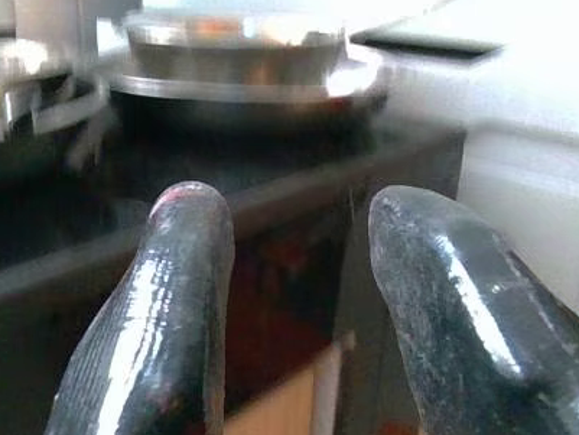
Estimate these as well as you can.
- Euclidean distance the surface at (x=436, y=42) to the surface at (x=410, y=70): 2.6 centimetres
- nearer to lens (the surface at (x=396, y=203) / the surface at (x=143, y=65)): the surface at (x=396, y=203)
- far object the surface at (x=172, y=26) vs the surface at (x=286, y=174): the surface at (x=172, y=26)
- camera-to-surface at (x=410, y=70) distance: 41.1 centimetres
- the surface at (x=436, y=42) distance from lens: 40.7 centimetres
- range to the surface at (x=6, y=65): 26.4 centimetres
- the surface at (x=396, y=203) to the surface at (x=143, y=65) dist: 25.3 centimetres
